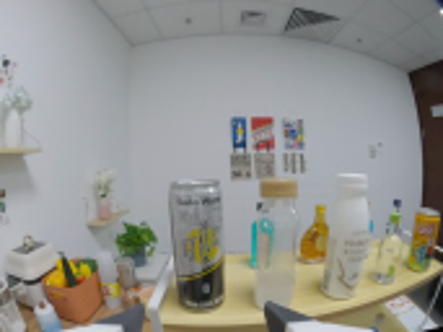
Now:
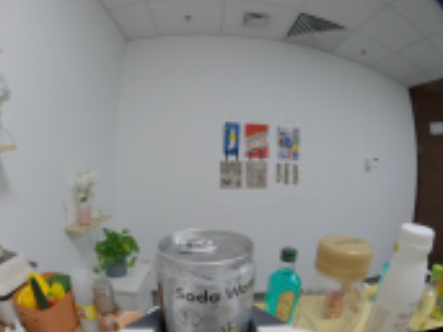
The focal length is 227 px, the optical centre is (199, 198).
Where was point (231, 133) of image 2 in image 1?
[239, 127]
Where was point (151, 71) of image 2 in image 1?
[158, 73]
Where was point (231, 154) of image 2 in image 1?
[239, 147]
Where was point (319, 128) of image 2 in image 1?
[323, 117]
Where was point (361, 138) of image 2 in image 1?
[364, 125]
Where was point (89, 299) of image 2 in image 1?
[113, 278]
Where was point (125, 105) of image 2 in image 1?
[136, 107]
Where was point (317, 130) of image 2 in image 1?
[320, 120]
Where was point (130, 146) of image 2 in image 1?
[144, 145]
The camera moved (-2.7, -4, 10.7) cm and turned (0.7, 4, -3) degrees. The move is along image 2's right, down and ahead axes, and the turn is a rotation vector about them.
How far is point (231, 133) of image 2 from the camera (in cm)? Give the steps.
In image 1: (239, 127)
Lens distortion: small
Corrected for the turn = (239, 127) rotated by (-0.7, -4, 3) degrees = (226, 132)
Shift in x = 226 - 231 = -5 px, too small to triangulate
Depth by eye: about 185.6 cm
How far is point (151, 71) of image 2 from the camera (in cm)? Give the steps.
In image 1: (158, 73)
Lens distortion: too large to triangulate
Depth by eye: about 180.1 cm
